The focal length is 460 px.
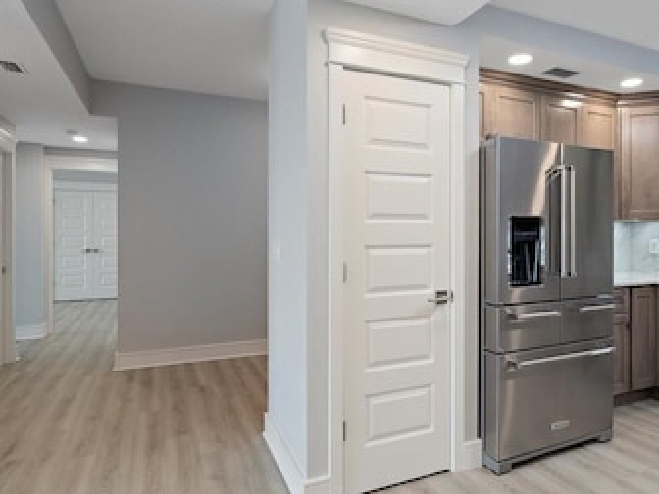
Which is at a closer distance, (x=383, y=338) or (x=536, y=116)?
(x=383, y=338)

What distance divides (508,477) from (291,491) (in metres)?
1.16

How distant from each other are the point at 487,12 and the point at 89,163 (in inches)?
222

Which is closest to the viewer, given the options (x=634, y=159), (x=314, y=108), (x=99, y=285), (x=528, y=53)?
(x=314, y=108)

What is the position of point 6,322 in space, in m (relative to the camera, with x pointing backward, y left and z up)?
(-5.03, 3.16, -0.74)

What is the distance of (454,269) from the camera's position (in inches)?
99.8

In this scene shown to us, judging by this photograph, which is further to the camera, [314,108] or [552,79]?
[552,79]

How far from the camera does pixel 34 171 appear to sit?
6104 millimetres

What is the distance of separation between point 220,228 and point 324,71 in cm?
307

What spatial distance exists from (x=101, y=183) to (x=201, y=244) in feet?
17.2

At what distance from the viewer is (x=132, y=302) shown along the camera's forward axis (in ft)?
15.7

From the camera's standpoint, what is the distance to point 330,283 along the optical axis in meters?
2.29

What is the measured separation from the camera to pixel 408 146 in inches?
95.5

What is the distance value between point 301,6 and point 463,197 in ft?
4.25

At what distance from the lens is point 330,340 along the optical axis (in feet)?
7.52

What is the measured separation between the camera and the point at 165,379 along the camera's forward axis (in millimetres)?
4430

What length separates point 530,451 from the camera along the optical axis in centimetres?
255

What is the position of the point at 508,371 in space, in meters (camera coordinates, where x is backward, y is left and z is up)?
(-2.52, -1.02, -0.69)

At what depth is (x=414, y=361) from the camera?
8.12ft

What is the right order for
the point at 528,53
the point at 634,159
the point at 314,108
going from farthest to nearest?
the point at 634,159
the point at 528,53
the point at 314,108

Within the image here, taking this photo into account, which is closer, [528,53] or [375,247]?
[375,247]

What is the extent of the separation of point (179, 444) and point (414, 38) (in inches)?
111

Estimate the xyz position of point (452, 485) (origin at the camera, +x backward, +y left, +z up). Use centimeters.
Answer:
(-242, -66, -125)
